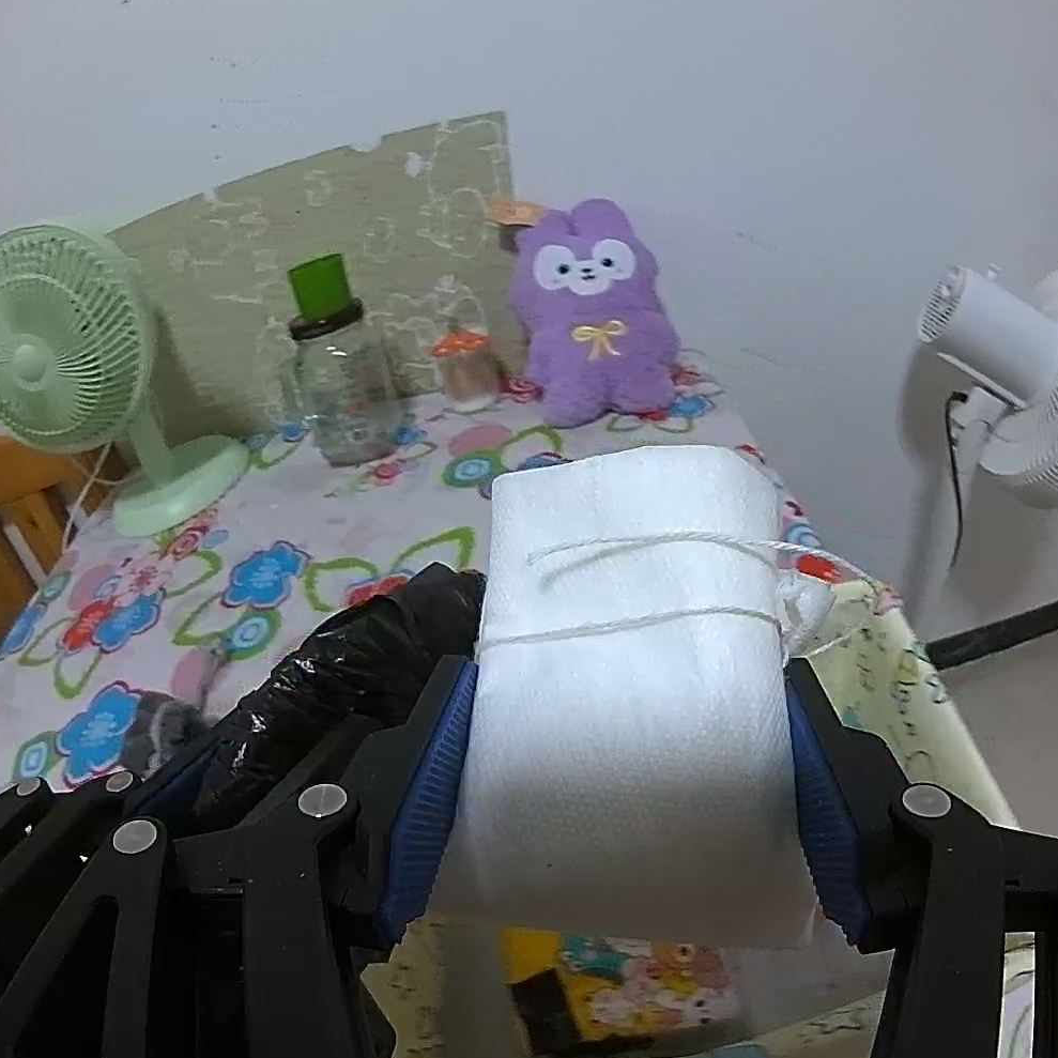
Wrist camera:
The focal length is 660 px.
The breadth of the purple plush bunny is about 12 centimetres.
By my estimate, the white foam roll is 10 centimetres from the camera.
